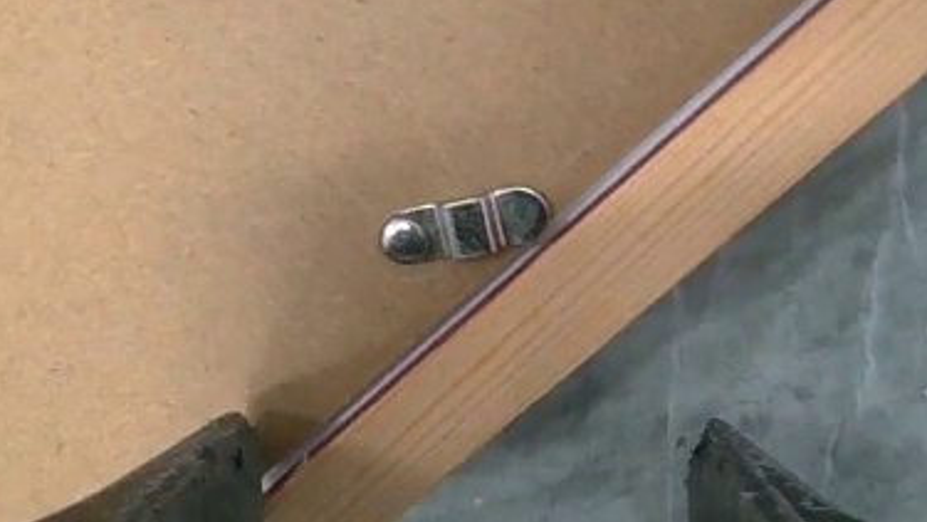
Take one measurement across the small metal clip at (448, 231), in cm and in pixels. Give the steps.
Real size ≈ 2.3 cm
Opposite edges: (381, 246), (550, 210)
Size in pixels = √((550 - 381)² + (246 - 210)²) = 173 px
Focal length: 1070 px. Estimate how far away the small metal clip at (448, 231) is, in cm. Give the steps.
Depth = focal length · real size / size in pixels = 1070 · 2.3 / 173 = 14.2 cm
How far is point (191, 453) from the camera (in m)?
0.12
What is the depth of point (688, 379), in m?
0.16
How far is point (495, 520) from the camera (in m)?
0.17
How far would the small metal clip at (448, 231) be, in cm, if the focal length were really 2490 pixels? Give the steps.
Depth = focal length · real size / size in pixels = 2490 · 2.3 / 173 = 33.1 cm
